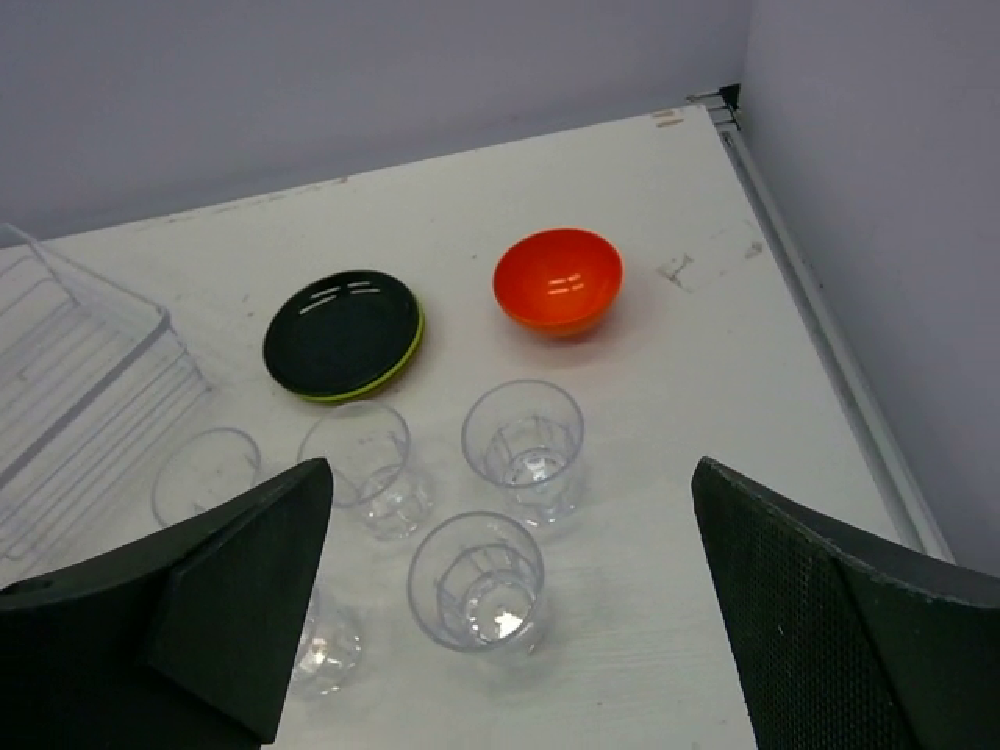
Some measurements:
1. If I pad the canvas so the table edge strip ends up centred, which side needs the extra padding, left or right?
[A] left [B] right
B
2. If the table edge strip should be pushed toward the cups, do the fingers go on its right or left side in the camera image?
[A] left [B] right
B
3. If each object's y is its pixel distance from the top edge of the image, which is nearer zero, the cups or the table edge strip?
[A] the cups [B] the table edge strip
B
